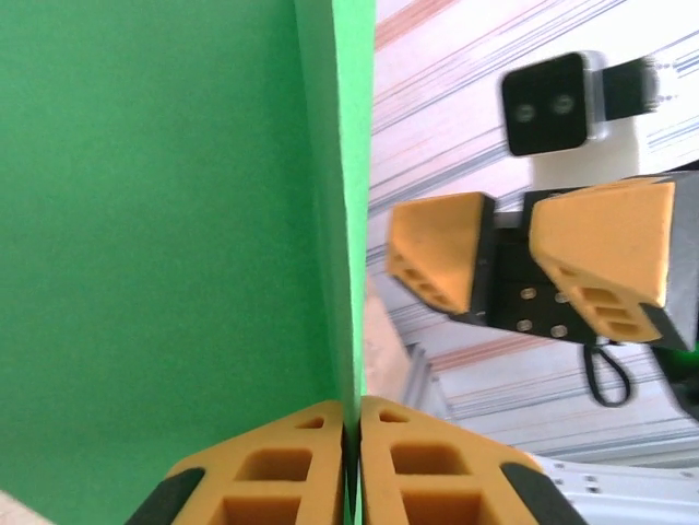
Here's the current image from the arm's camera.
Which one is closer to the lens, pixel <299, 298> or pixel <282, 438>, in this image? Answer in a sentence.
The closer one is pixel <282, 438>.
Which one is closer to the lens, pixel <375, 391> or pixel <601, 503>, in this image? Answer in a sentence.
The closer one is pixel <601, 503>.
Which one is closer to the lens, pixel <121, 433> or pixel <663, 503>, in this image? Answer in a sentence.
The closer one is pixel <121, 433>.
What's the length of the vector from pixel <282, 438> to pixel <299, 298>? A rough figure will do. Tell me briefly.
Looks like 42 millimetres.
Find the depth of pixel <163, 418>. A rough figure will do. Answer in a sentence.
The depth is 114 millimetres.
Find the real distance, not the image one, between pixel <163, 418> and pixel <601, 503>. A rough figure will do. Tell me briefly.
Roughly 411 millimetres in a straight line.
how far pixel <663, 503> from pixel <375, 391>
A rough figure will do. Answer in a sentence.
That's roughly 306 millimetres.
